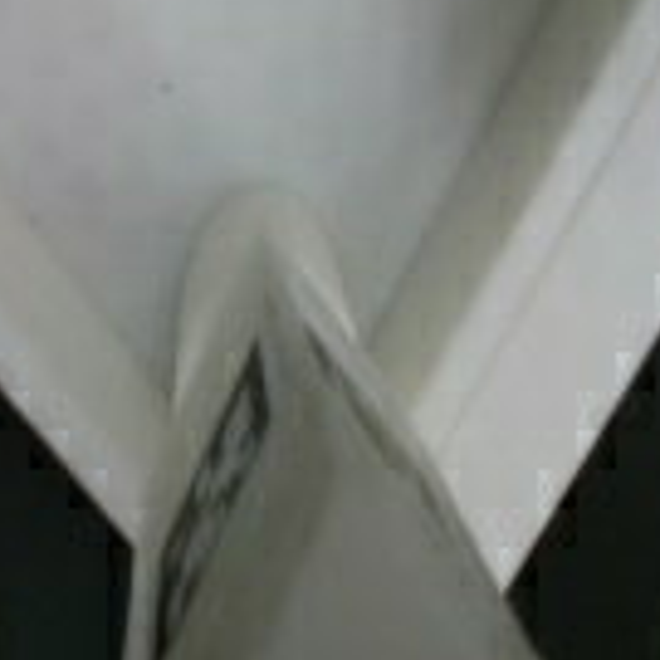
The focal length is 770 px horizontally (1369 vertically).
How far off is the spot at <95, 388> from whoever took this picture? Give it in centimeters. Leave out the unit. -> 13.6
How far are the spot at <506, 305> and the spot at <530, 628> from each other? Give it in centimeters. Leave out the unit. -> 6.5
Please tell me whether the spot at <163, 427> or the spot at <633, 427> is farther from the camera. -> spot at <633, 427>
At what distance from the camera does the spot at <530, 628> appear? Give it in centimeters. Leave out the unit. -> 18.3
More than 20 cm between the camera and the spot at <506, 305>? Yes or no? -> No.
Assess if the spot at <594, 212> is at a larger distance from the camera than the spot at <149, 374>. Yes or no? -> No.
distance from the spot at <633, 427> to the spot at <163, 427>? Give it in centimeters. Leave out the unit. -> 10.2
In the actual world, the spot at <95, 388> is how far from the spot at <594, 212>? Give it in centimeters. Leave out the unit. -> 8.8
